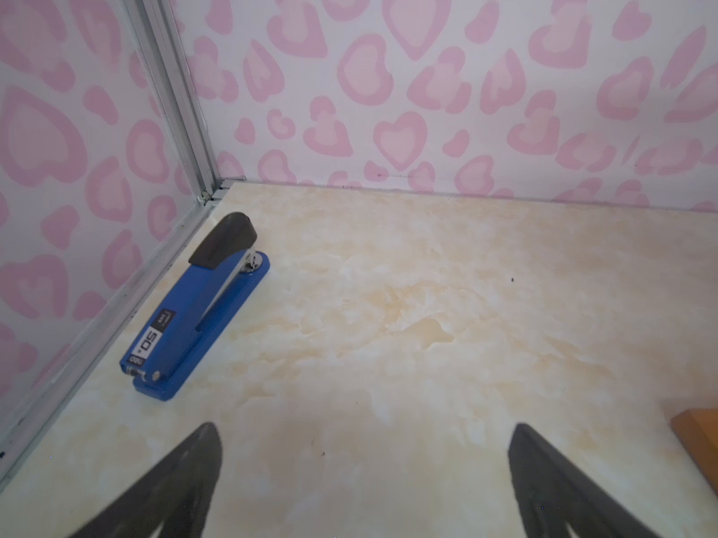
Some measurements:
Relative to the camera, is point 550,323 nearer than point 318,519? Reply YES or NO.
NO.

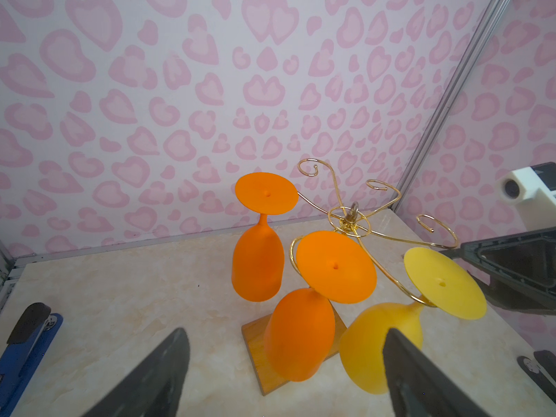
Relative to the camera, is point 225,303 nearer than point 71,17? Reply YES or NO.
NO.

